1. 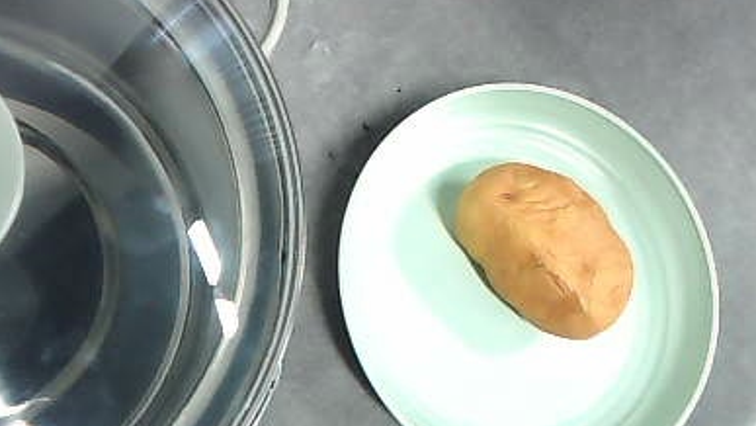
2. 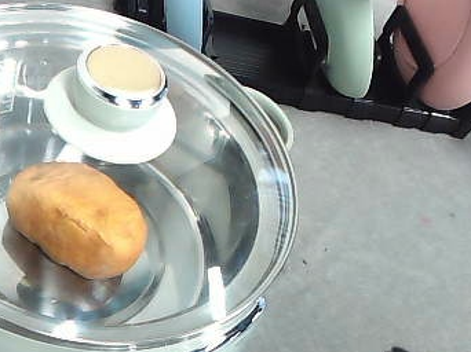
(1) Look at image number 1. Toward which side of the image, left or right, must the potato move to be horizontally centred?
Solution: left
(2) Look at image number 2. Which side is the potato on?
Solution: left
